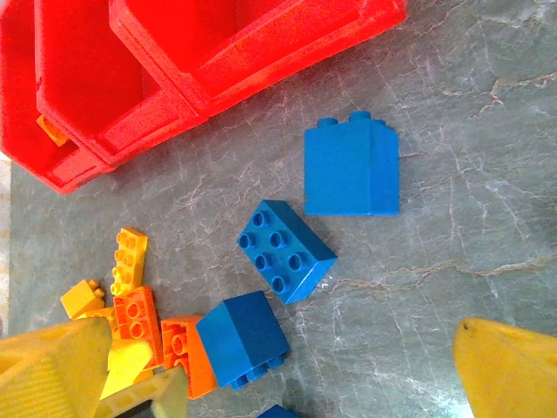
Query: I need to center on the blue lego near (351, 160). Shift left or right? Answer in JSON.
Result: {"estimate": "right"}
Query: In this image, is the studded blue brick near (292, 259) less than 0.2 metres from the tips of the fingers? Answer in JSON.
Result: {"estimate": true}
